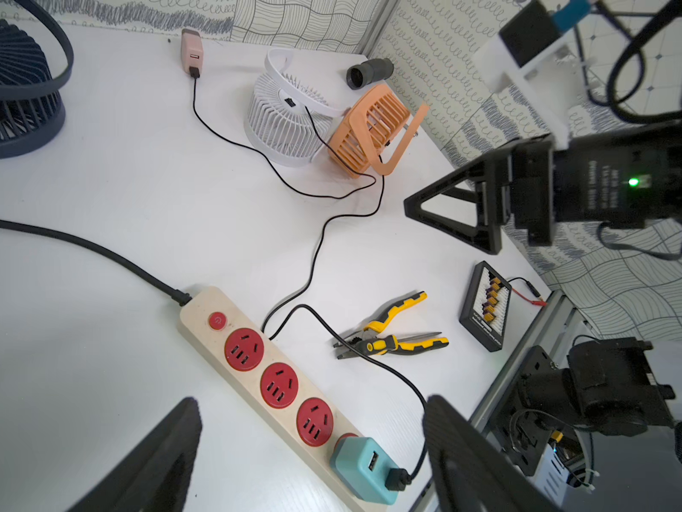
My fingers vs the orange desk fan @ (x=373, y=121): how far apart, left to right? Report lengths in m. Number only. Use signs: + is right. +0.090
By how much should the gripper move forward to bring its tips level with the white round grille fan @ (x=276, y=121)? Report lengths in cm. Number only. 38.1
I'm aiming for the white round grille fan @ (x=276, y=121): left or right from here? left
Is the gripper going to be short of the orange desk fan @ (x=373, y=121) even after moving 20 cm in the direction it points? Yep.
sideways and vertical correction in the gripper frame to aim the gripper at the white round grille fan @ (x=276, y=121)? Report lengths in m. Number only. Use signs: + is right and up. -0.051, +0.055
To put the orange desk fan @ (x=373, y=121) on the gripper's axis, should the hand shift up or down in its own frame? up
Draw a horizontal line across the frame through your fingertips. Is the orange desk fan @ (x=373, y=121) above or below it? Above.
